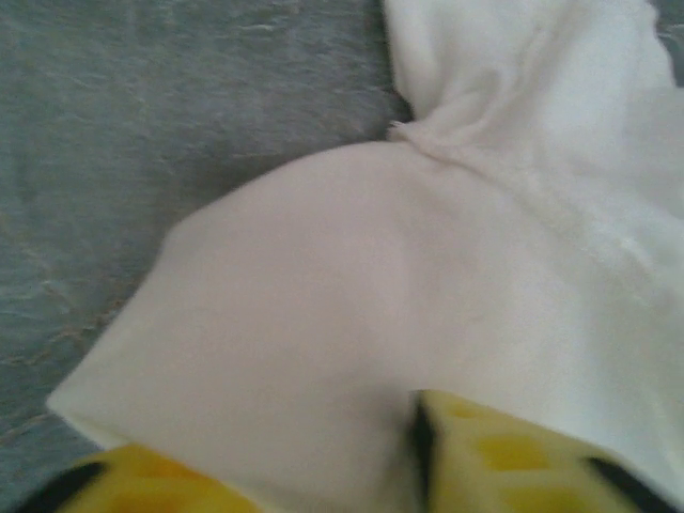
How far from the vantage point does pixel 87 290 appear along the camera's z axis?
0.115 m

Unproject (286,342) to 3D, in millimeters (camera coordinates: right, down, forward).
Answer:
(-15, 25, 125)

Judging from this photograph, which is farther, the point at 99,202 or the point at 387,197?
the point at 387,197

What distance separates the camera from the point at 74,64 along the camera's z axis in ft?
0.341

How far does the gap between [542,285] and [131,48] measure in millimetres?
145

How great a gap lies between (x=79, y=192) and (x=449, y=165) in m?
0.109

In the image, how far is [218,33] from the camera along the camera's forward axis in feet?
0.368

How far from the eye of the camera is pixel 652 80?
0.154 metres

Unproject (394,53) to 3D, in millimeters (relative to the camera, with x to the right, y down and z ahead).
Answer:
(18, -62, 126)

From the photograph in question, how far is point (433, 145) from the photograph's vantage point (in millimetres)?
134

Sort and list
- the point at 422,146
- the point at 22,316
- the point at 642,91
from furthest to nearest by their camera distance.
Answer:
the point at 642,91
the point at 422,146
the point at 22,316

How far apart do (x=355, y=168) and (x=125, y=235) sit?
6.9 centimetres

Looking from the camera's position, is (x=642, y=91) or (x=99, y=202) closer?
(x=99, y=202)

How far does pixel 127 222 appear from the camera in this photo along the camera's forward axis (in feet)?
0.375

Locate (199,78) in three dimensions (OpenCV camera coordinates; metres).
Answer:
(-0.037, -0.048, 0.113)

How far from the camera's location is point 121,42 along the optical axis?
4.17 inches

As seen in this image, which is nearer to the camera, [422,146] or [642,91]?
[422,146]

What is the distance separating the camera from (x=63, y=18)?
10.2cm

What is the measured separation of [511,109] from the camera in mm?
137

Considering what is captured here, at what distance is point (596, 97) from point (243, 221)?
0.127 m

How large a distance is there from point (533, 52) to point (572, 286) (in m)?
0.081

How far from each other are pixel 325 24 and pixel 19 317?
0.383 ft

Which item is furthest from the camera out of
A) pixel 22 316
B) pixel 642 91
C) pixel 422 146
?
pixel 642 91
